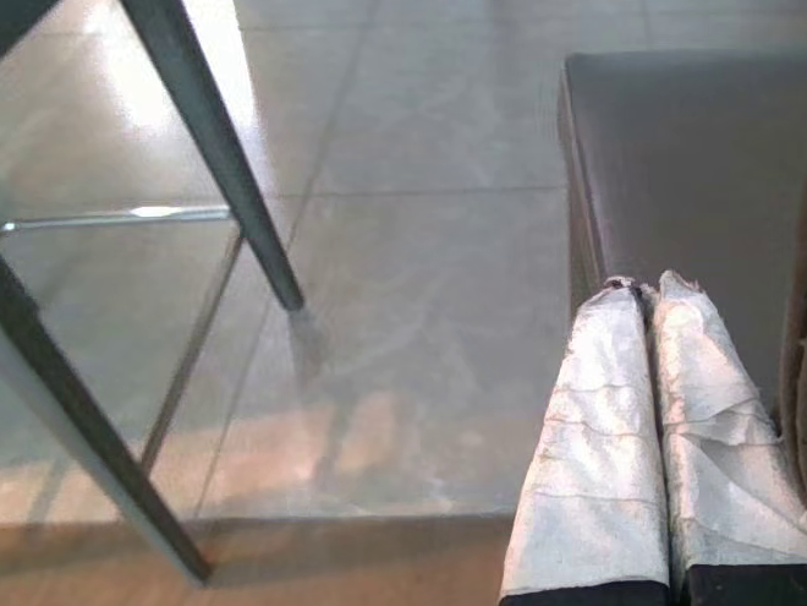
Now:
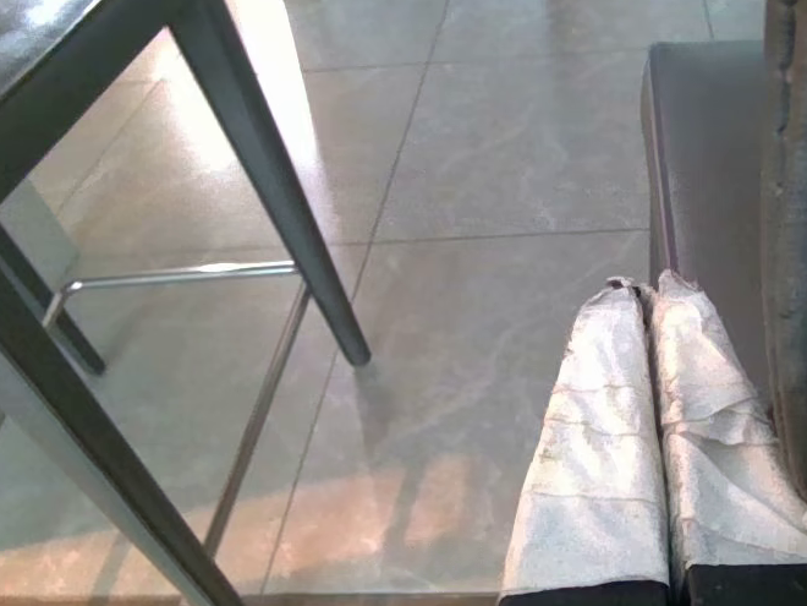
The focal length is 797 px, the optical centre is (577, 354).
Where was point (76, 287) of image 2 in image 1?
[9, 228]
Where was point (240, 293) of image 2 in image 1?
[175, 241]
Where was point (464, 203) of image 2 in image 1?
[398, 160]
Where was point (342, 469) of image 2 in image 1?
[276, 405]
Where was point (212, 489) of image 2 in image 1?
[144, 423]
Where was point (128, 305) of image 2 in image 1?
[62, 251]
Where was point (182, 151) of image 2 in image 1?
[118, 102]
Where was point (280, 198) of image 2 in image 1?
[217, 144]
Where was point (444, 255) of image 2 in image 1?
[378, 208]
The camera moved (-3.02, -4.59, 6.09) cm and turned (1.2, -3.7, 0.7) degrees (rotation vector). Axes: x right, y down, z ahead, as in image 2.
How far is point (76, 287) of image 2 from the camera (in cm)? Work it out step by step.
In image 1: (9, 228)
Lens distortion: too large to triangulate
Estimated depth ≈ 109.9 cm
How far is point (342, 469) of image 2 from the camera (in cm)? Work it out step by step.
In image 1: (276, 405)
Lens distortion: small
Without the rotation = (276, 405) rotated by (-1.2, 3.7, -0.7) degrees = (334, 424)
Disparity in y = 424 − 469 = -45 px
Pixels from centre = 424 − 354 = 70 px
Depth = (focal length × move down − pixels from centre × move ahead) / disparity = (797 × (-4.59) − 70 × 6.09) / (-45) = (-3658.23 − 426.3) / (-45) = -4084.53 / (-45) = 90.8 cm
